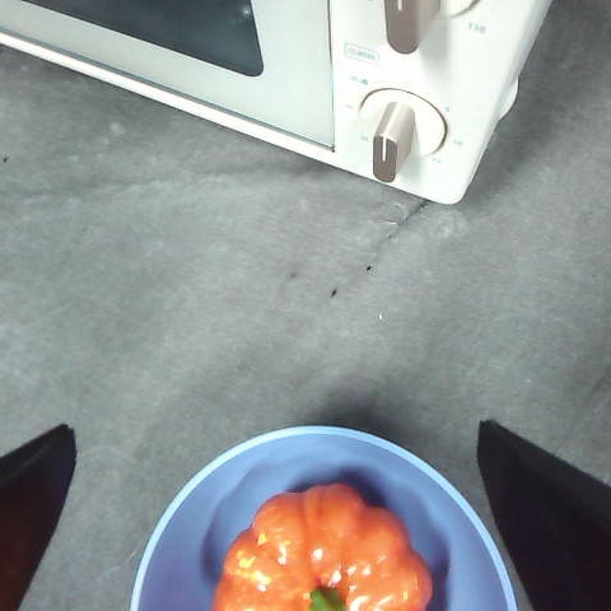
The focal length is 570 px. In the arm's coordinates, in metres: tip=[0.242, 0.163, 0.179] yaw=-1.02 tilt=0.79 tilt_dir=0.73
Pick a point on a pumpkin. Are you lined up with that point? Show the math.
Pumpkin: at (323, 554)
Where the gripper would land, going straight down: (323, 488)
Gap right in the image ≈ 0.000 m
Gap up in the image ≈ -0.022 m
Image right, in the arm's axes = (cos(yaw), sin(yaw)) = (cos(-1.02), sin(-1.02)) = (0.523, -0.852)
Image up, in the arm's axes = (-sin(yaw), cos(yaw)) = (0.852, 0.523)
Move = gap right · image right + gap up · image up = 0.000 · (0.523, -0.852) + (-0.022) · (0.852, 0.523) = (-0.019, -0.012) m
New position = tip + move = (0.242, 0.163) + (-0.019, -0.012) = (0.223, 0.151) m
Length of the move = √((-0.019)² + (-0.012)²) = 0.022 m
Lined up (within 0.02 m)? 0.022 ≥ 0.02, so no
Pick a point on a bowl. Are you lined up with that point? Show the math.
Bowl: at (393, 465)
Where the gripper would land, going straight down: (323, 488)
Gap right in the image ≈ 0.027 m
Gap up in the image ≈ 0.009 m
Image right, in the arm's axes = (cos(yaw), sin(yaw)) = (cos(-1.02), sin(-1.02)) = (0.523, -0.852)
Image up, in the arm's axes = (-sin(yaw), cos(yaw)) = (0.852, 0.523)
Move = gap right · image right + gap up · image up = 0.027 · (0.523, -0.852) + 0.009 · (0.852, 0.523) = (0.022, -0.018) m
New position = tip + move = (0.242, 0.163) + (0.022, -0.018) = (0.264, 0.145) m
Length of the move = √(0.022² + (-0.018)²) = 0.028 m
Lined up (within 0.02 m)? 0.028 ≥ 0.02, so no
